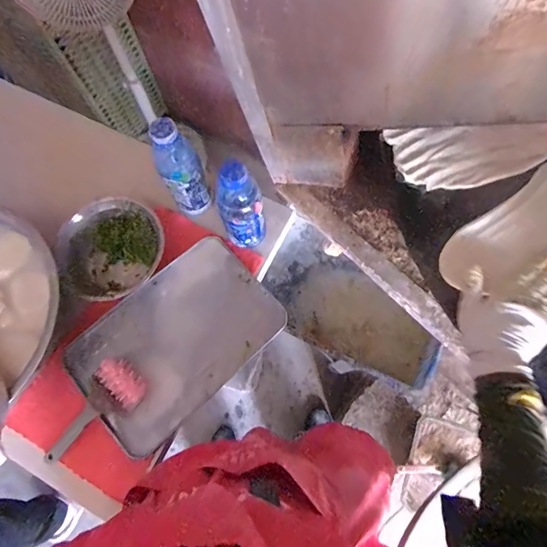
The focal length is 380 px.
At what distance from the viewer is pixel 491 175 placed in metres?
0.519

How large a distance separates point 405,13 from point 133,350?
0.613 m

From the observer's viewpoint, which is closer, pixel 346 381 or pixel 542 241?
pixel 542 241

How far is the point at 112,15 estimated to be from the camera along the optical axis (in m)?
0.836

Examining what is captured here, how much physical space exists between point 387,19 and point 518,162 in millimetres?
313

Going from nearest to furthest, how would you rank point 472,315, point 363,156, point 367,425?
point 472,315 < point 363,156 < point 367,425

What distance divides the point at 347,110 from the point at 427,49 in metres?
0.111

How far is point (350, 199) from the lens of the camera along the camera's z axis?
0.621 m

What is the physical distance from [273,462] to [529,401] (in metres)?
0.286

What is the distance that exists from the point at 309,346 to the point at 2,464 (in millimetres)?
1117

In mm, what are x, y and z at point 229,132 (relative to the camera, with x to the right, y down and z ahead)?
(-174, -558, 1517)

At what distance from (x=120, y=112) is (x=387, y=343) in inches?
48.86

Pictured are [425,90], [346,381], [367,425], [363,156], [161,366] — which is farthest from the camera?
[346,381]

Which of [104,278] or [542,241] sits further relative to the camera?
[104,278]

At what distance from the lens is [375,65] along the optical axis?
0.368 m

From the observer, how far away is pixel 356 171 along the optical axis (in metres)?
0.614

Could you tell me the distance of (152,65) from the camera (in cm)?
139.3

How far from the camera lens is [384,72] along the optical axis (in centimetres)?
37.6

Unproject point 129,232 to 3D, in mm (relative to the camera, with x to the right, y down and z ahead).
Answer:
(-264, -75, 701)

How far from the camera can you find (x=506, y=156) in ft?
1.695

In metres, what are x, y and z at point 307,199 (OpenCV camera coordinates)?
(0.056, -0.124, 0.641)

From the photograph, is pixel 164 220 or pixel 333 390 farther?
pixel 333 390

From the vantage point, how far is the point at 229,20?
31.5 cm
